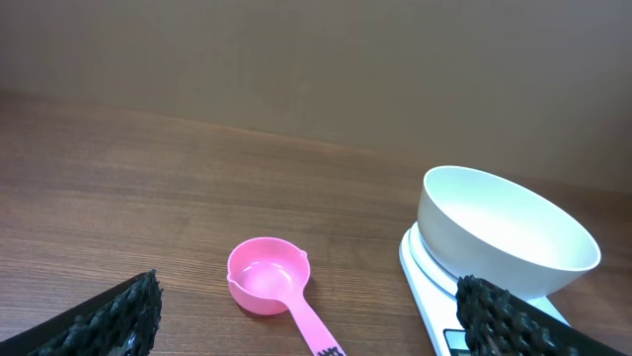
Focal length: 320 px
Suppose you drive the end effector forward by 88 millimetres. Would you still come up short of the white scale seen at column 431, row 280?
Options: No | Yes

Yes

Give me the side offset to the pink scoop, measured from the fingertips.
Options: left: 46 millimetres | right: 46 millimetres

left: 46 millimetres

State the lateral offset of the white scale with respect to the gripper tips.
Options: right: 116 millimetres | left: 116 millimetres

right: 116 millimetres

What's the remaining forward stroke to the pink scoop?
Options: 94 millimetres | 176 millimetres

176 millimetres

